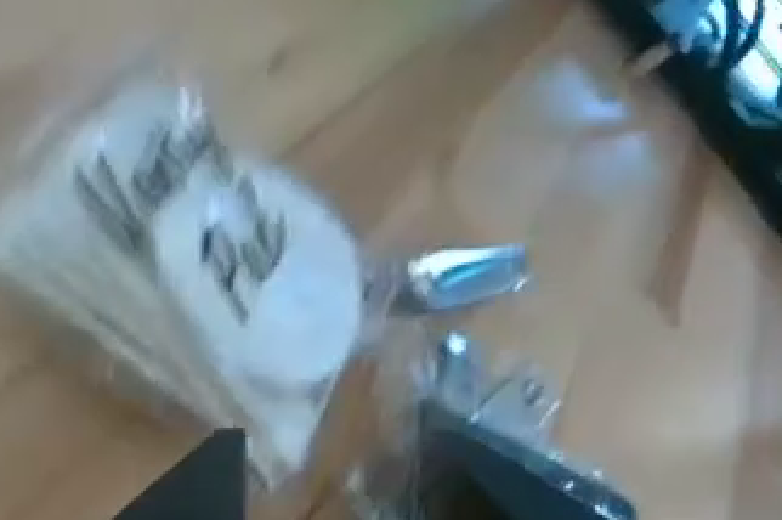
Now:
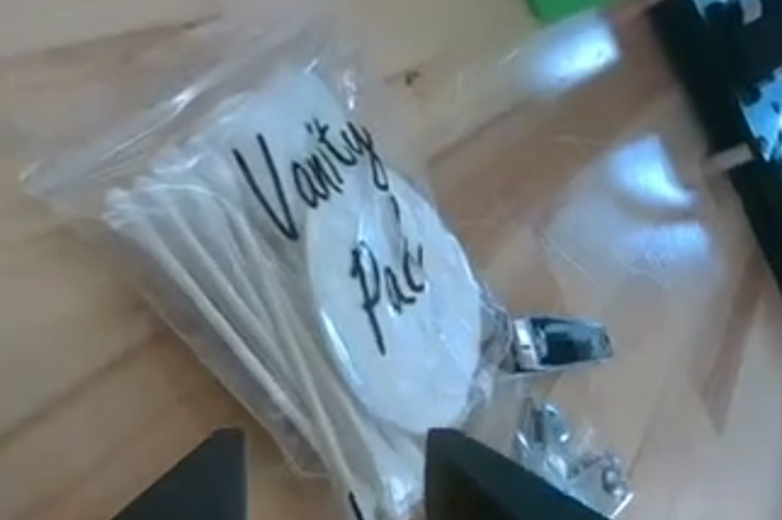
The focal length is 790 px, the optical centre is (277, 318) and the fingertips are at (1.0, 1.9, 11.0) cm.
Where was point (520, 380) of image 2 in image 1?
[418, 321]
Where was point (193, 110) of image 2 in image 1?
[39, 145]
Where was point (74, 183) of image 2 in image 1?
out of view
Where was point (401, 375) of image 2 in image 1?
[272, 337]
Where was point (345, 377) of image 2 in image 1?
[212, 348]
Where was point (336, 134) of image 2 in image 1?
[178, 137]
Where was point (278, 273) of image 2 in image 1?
[137, 269]
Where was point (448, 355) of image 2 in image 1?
[323, 312]
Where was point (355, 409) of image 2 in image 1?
[228, 375]
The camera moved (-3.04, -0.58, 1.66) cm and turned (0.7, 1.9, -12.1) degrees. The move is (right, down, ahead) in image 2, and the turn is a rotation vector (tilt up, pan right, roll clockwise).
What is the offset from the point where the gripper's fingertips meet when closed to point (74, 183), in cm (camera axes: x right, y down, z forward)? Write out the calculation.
In image 1: out of view, so can't triangulate
Depth by eye: about 13.6 cm
Right of the camera = (x - centre x) * depth / focal length = (74 - 277) * 13.6 / 790 = -3.5 cm
Down from the camera = (y - centre y) * depth / focal length = (183 - 318) * 13.6 / 790 = -2.3 cm
From the fingertips = (right, down, depth) - fingertips = (-3.5, -2.3, 13.6) - (1.0, 1.9, 11.0) = (-4.5, -4.2, 2.6) cm
Between the fingers? no
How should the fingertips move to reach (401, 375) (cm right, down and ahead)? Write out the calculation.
In image 1: (272, 337)
Lens distortion: small
With the camera's turn undone = (272, 337) rotated by (-0.7, -1.9, 12.1) degrees = (241, 342)
Disparity in x = 241 - 401 = -160 px
Pixels from centre = 241 - 277 = -36 px
Depth = (focal length * move right - pixels from centre * move ahead) / disparity = (790 * (-3.04) - (-36) * 1.66) / (-160) = (-2401.6 - (-59.76)) / (-160) = -2341.84 / (-160) = 14.6 cm
Right of the camera = (x - centre x) * depth / focal length = (401 - 277) * 14.6 / 790 = 2.3 cm
Down from the camera = (y - centre y) * depth / focal length = (375 - 318) * 14.6 / 790 = 1.1 cm
From the fingertips = (right, down, depth) - fingertips = (2.3, 1.1, 14.6) - (1.0, 1.9, 11.0) = (1.3, -0.8, 3.6) cm
Between the fingers? no
